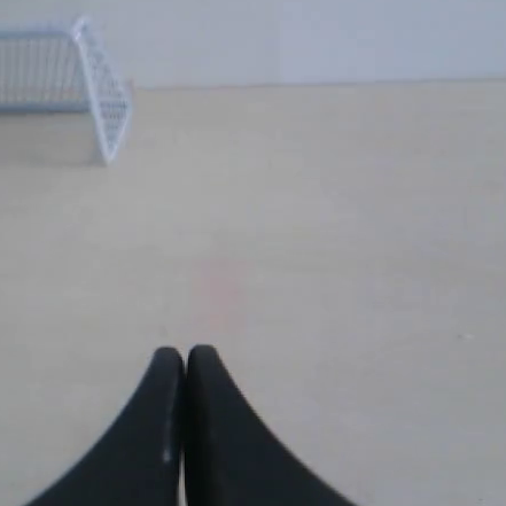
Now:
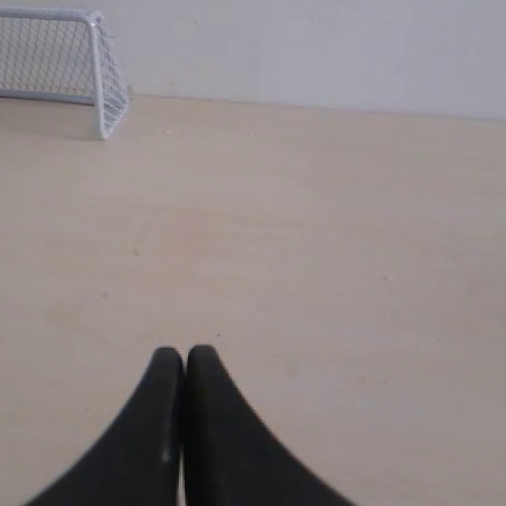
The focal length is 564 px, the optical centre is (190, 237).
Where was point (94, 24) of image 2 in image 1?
[78, 36]
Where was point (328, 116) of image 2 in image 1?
[361, 94]
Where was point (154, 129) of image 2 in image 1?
[163, 137]
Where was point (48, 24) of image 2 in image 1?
[27, 29]
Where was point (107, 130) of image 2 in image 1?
[109, 150]
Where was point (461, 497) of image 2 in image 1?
out of view
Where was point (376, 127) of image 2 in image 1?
[420, 104]
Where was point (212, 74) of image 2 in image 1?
[222, 58]
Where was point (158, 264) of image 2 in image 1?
[190, 338]
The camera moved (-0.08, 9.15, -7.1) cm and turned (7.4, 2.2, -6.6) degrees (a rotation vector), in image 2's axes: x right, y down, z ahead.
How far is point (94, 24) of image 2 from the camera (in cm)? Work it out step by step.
In image 1: (78, 36)
Lens distortion: small
Corrected for the turn = (78, 36) rotated by (-7.4, -2.2, 6.6) degrees = (79, 101)
Disparity in y = 101 - 24 = 77 px
Pixels from centre = 101 - 237 = -136 px
Depth = (focal length · move down - pixels from centre · move ahead) / disparity = (564 · 9.15 - (-136) · (-7.1)) / 77 = (5160.6 - 965.6) / 77 = 4195 / 77 = 54.5 cm
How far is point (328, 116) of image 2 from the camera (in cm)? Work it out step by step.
In image 1: (361, 94)
Lens distortion: small
Corrected for the turn = (361, 94) rotated by (-7.4, -2.2, 6.6) degrees = (345, 189)
Disparity in y = 189 - 116 = 73 px
Pixels from centre = 189 - 237 = -48 px
Depth = (focal length · move down - pixels from centre · move ahead) / disparity = (564 · 9.15 - (-48) · (-7.1)) / 73 = (5160.6 - 340.8) / 73 = 4819.8 / 73 = 66.0 cm
